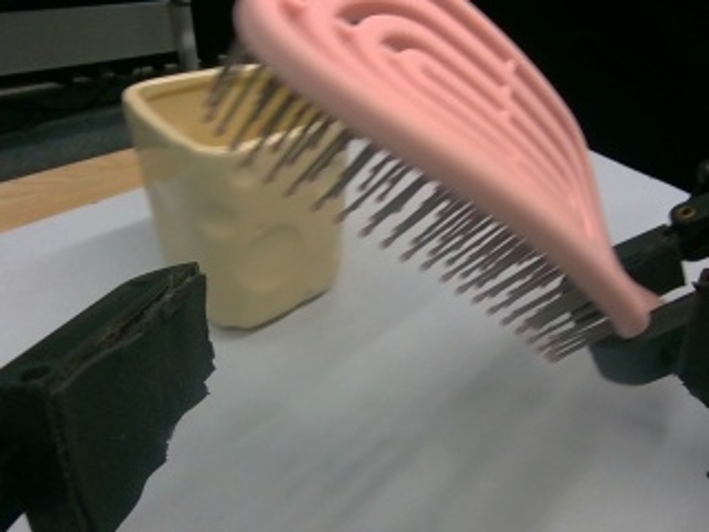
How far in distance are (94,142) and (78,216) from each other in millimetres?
1472

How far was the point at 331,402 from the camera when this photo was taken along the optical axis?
0.775 feet

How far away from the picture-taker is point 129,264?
301mm

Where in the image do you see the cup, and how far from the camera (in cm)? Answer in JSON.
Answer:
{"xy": [240, 222], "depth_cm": 21.3}

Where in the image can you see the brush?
(450, 142)

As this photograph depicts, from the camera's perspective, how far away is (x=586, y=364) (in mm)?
263

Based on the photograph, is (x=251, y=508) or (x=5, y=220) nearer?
(x=251, y=508)

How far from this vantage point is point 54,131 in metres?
1.631

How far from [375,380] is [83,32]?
155.9 cm

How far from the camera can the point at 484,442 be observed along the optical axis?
224mm

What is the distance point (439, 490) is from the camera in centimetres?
20.5

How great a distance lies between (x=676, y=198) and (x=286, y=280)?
0.374 metres

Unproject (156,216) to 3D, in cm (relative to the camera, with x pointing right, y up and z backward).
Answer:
(-10.1, 2.6, -25.6)

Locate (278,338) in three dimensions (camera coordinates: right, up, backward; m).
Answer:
(-0.041, -0.039, -0.265)

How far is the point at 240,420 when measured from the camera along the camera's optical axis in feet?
0.743

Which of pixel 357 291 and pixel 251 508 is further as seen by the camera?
pixel 357 291

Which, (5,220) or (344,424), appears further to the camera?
(5,220)

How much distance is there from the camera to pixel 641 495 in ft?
0.680

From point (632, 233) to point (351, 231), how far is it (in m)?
0.225
